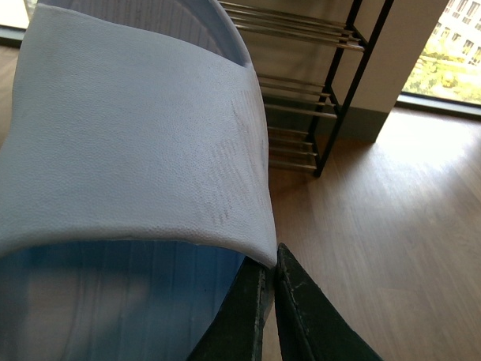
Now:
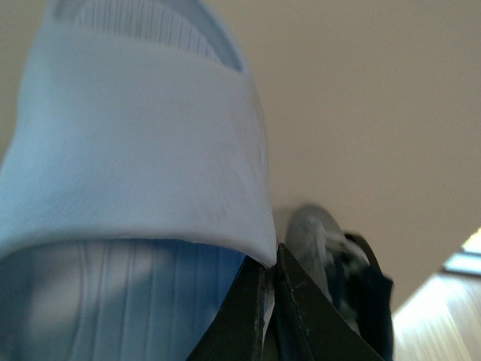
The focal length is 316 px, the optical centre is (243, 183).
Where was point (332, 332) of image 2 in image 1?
on the gripper
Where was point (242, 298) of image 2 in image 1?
on the gripper
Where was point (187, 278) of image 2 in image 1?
moved
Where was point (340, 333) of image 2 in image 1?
on the gripper
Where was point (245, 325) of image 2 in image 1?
on the gripper
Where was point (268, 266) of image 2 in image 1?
on the gripper
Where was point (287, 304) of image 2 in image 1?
on the gripper
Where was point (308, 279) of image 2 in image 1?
on the gripper
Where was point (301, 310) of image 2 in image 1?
on the gripper
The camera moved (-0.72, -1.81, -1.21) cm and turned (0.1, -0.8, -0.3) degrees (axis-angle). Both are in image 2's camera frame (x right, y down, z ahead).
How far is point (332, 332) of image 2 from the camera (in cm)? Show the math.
In image 1: it moves with the camera, so can't triangulate
Depth ≈ 6.4 cm
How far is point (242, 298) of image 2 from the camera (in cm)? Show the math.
In image 1: it moves with the camera, so can't triangulate
Depth ≈ 7.2 cm
